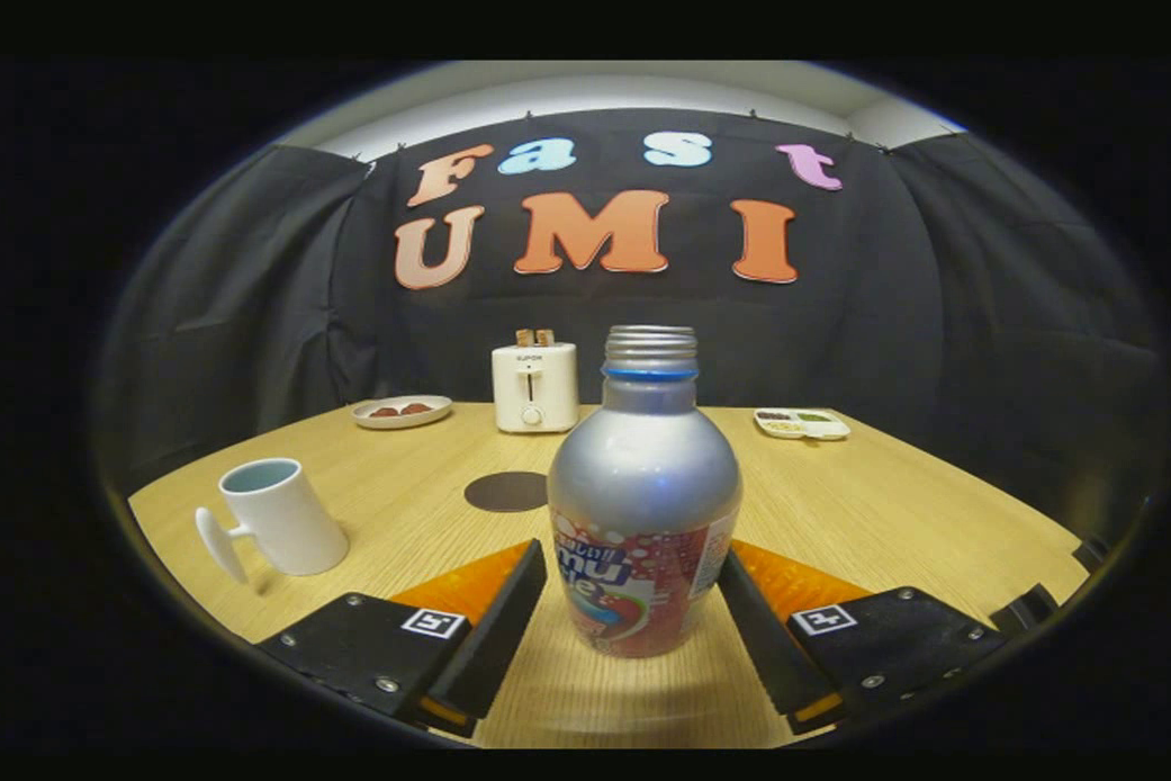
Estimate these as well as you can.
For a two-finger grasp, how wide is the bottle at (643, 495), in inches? My estimate is 2.5 in.
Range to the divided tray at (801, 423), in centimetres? It's about 58.4 cm away.
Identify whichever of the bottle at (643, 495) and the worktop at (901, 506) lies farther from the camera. That would be the worktop.
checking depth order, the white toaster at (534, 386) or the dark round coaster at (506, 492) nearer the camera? the dark round coaster
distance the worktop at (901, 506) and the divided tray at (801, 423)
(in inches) ~12.5 in
